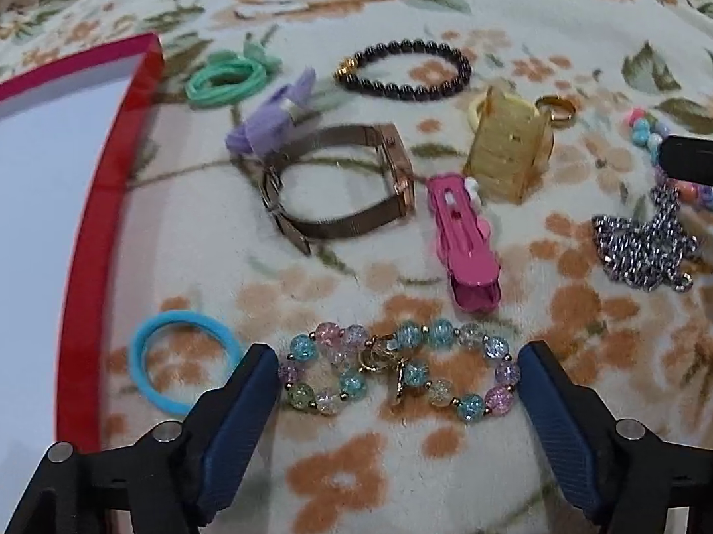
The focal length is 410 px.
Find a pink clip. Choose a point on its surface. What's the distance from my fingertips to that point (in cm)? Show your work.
Where the fingertips would meet: pixel (397, 349), depth ≈ 13.1 cm
Pink clip: pixel (463, 251), depth ≈ 13.2 cm
Forward = object depth - fingertip depth = 13.2 - 13.1 = 0.1 cm
Right of the fingertips ≈ 2.1 cm
Down from the fingertips ≈ -3.2 cm
Straight-line distance = sqrt(forward^2 + right^2 + down^2) = sqrt(0.1^2 + 2.1^2 + (-3.2)^2) = 3.8 cm
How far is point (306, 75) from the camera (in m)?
0.178
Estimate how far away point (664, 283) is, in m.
0.133
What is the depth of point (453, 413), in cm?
10.6
